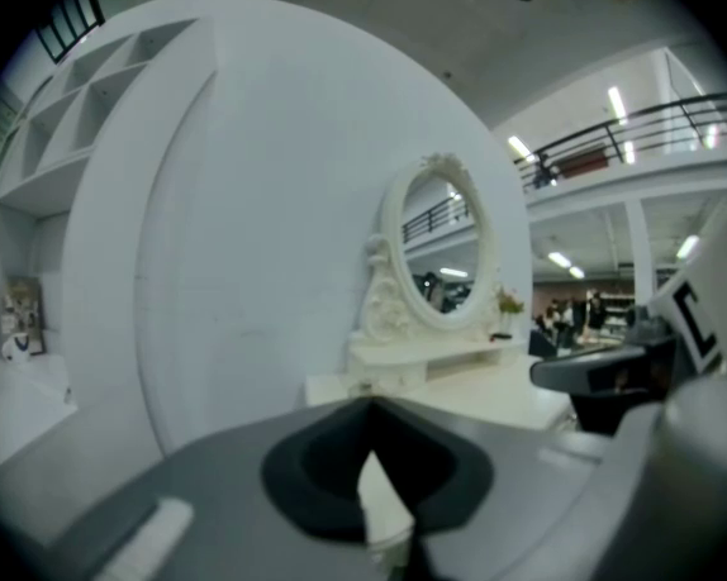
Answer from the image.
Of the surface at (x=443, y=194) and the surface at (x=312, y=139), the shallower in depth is the surface at (x=312, y=139).
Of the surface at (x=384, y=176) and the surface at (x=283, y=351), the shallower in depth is the surface at (x=283, y=351).
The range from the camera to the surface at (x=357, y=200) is 0.59 metres.
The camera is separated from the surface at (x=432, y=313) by 0.60 metres.
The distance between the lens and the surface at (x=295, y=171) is 0.52 metres.
